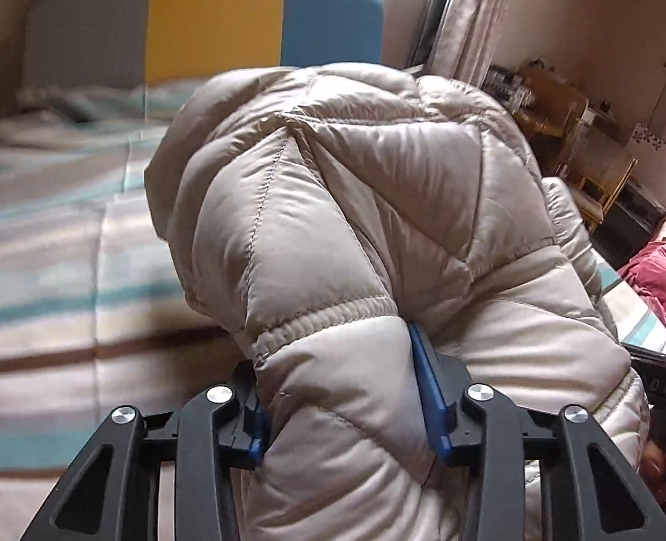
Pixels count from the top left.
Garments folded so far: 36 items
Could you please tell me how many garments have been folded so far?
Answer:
So far, 36 items have been folded.
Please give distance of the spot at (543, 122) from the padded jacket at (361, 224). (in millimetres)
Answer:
roughly 1691 mm
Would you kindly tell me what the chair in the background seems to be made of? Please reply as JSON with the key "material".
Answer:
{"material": "wood"}
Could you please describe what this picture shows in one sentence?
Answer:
A two-jawed gripper is holding a pale quilted, puffy item above a striped bed, with a cluttered room in the background.
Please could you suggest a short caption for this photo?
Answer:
Gripper lifting a puffy garment
